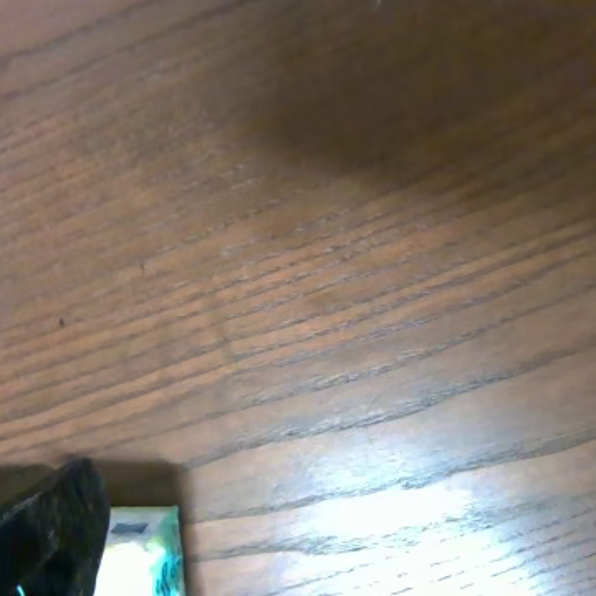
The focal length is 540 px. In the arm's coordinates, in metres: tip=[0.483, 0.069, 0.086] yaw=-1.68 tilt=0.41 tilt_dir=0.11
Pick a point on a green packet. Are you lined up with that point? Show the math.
Green packet: at (141, 570)
Where the gripper would land: (388, 387)
Offset right in the image: about -0.080 m
Offset up in the image: about -0.059 m
Image right, in the arm's axes = (cos(yaw), sin(yaw)) = (cos(-1.68), sin(-1.68)) = (-0.109, -0.994)
Image up, in the arm's axes = (-sin(yaw), cos(yaw)) = (0.994, -0.109)
Move = offset right * image right + offset up * image up = -0.080 * (-0.109, -0.994) + (-0.059) * (0.994, -0.109) = (-0.050, 0.086) m
Target = tip + move = (0.483, 0.069) + (-0.050, 0.086) = (0.433, 0.155) m
Length of the move = sqrt((-0.050)^2 + 0.086^2) = 0.099 m
Lined up (within 0.02 m)? 0.099 >= 0.02, so no
